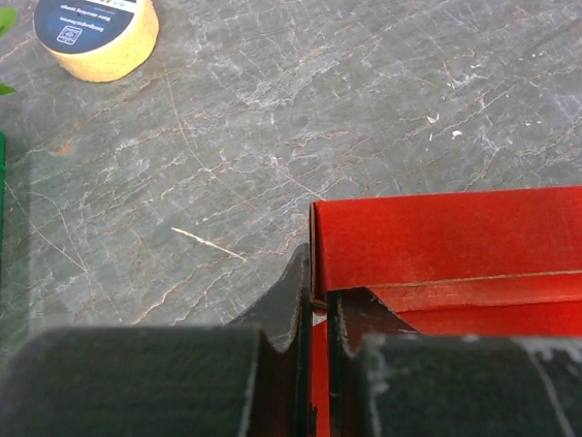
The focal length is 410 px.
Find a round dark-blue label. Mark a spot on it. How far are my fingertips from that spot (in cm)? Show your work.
Where the fingertips would meet: at (320, 257), depth ≈ 14.9 cm
Round dark-blue label: at (86, 9), depth ≈ 36.7 cm
Forward = object depth - fingertip depth = 36.7 - 14.9 = 21.8 cm
Right of the fingertips ≈ -21.9 cm
Down from the fingertips ≈ -19.8 cm
Total distance = √(forward² + right² + down²) = √(21.8² + (-21.9)² + (-19.8)²) = 36.7 cm
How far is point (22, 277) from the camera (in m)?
0.322
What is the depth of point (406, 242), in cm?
9.7
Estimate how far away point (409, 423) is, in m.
0.029
